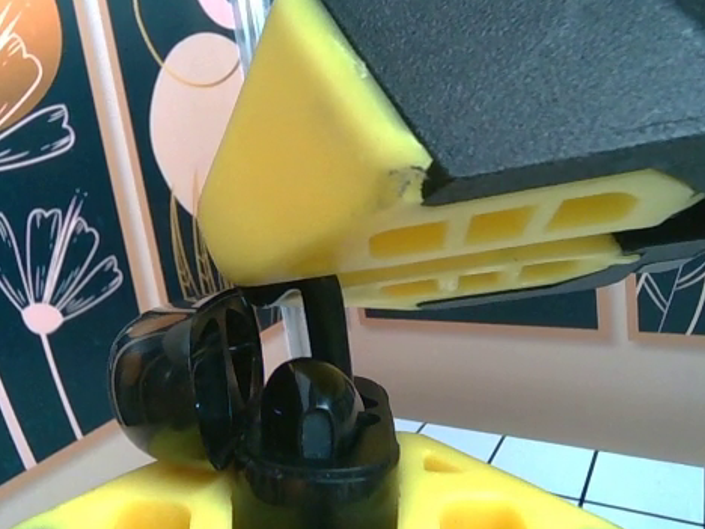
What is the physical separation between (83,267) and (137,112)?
19.0cm

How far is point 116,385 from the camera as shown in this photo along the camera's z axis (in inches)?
2.91

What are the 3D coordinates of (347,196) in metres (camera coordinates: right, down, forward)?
(-0.001, -0.008, 0.069)

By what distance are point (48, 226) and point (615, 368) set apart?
63.9cm

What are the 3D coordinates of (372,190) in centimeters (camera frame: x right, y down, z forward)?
(0.2, -0.8, 6.6)

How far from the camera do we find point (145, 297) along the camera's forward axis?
0.671m

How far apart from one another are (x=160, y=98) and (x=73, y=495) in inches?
17.56

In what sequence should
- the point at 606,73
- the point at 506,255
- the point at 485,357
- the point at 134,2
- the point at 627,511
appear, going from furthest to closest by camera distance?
the point at 485,357, the point at 134,2, the point at 627,511, the point at 506,255, the point at 606,73

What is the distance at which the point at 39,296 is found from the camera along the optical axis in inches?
21.97

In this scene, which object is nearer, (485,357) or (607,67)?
(607,67)

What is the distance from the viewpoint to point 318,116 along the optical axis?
2.78 inches

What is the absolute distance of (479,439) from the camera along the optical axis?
719 millimetres

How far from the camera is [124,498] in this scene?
69mm

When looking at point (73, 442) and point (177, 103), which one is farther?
point (177, 103)

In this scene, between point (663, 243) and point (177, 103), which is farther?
point (177, 103)

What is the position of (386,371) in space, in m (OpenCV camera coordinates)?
(0.047, 0.153, 0.868)

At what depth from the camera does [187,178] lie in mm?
726

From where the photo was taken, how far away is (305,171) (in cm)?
7.4

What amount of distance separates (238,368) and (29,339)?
0.555 meters

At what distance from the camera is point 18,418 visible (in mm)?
540

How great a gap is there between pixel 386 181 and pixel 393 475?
3.4cm

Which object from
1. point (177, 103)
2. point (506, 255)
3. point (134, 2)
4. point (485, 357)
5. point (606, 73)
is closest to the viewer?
point (606, 73)
